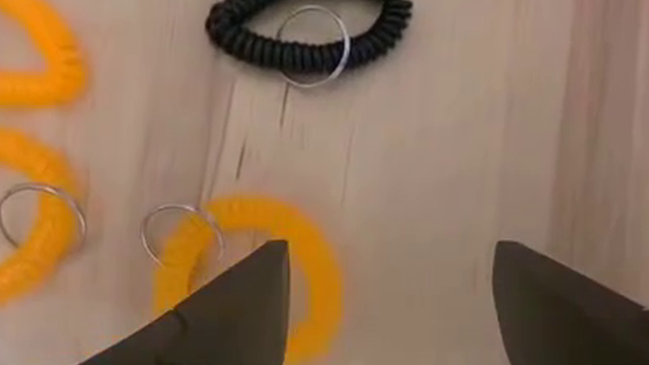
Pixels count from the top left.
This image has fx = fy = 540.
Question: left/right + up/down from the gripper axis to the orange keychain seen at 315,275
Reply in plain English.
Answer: Aligning the claw with the orange keychain seen at 315,275 in gripper coordinates takes 2.0 cm to the left and 3.1 cm down.

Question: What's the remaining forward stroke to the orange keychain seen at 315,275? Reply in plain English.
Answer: Along where the gripper points, the separation between its tips and the orange keychain seen at 315,275 is 4.6 cm.

